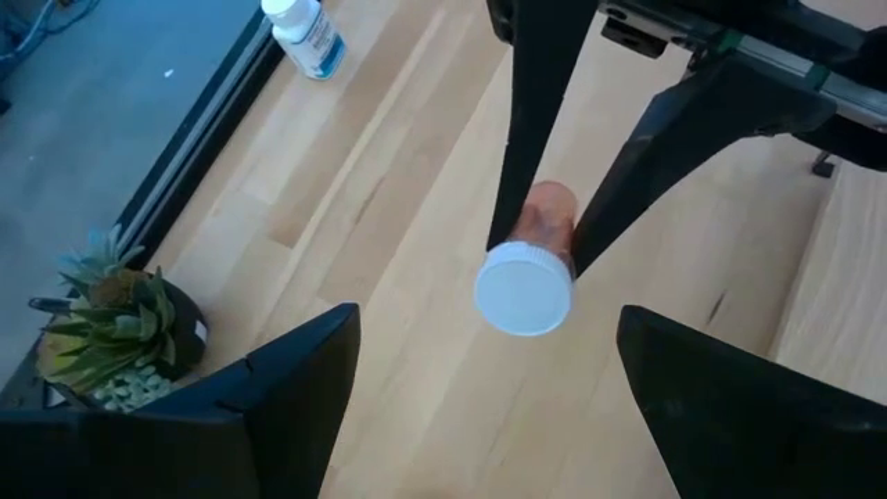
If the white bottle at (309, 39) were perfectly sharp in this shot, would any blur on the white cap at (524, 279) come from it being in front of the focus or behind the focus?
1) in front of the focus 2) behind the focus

1

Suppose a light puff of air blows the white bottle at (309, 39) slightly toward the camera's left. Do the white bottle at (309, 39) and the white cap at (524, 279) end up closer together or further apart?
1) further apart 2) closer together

1

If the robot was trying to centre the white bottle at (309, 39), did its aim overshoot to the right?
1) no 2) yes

2

